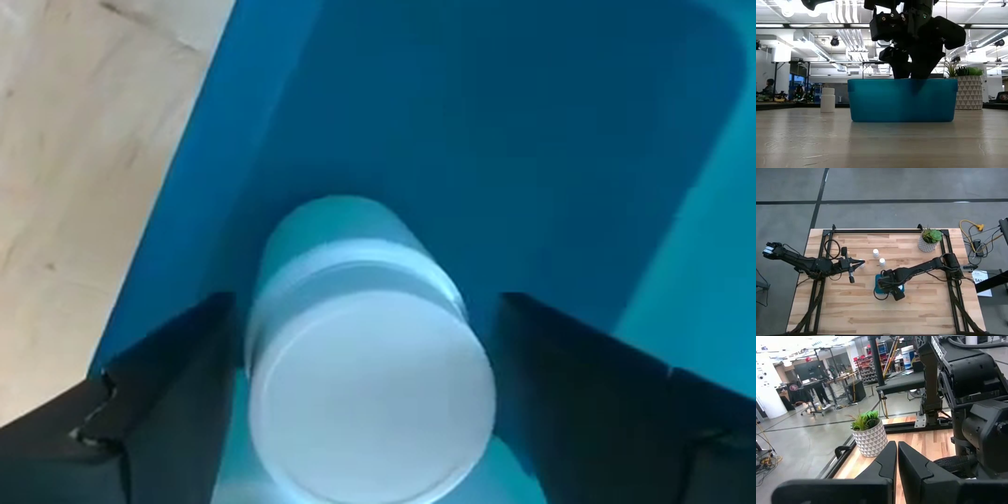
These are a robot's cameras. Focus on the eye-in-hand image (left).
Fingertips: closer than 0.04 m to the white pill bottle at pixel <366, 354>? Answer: Yes.
